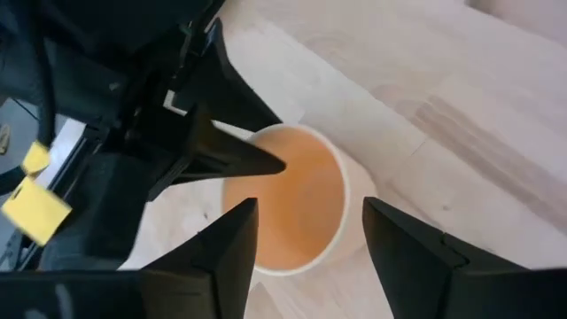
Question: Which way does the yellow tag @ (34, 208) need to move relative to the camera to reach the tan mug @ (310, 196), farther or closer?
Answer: Farther.

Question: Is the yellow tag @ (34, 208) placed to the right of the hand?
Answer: No.

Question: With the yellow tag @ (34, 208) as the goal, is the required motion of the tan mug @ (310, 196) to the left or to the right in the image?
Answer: Left.

